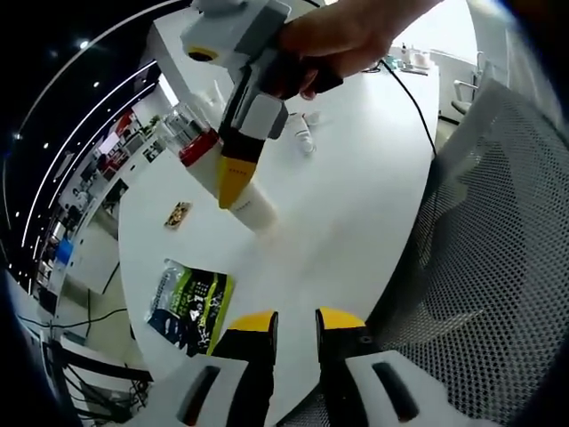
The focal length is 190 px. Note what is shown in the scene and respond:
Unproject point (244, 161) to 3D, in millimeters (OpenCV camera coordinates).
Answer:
(-36, -46, 127)

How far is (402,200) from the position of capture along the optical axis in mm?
200

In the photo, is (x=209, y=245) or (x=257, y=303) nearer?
(x=257, y=303)

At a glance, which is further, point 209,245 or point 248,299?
point 209,245

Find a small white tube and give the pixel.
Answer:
(305,139)

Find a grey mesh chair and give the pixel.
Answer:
(498, 267)

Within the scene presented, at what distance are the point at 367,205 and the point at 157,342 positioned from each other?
13.59 inches

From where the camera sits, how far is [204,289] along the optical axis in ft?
0.679

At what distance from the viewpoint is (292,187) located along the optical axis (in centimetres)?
26.9

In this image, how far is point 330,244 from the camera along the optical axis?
198mm

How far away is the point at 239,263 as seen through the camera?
0.218m

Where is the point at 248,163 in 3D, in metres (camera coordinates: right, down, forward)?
(-0.033, -0.045, 0.129)

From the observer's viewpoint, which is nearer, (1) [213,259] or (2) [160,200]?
(1) [213,259]

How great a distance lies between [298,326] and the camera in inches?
6.16

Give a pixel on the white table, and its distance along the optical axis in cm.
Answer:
(356, 205), 21.7 cm

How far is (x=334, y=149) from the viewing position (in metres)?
0.297

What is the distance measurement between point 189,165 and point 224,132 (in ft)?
0.192

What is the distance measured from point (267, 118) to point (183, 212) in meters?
0.303

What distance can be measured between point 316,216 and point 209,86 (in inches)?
13.24

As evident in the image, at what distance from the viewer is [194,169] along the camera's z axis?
131mm
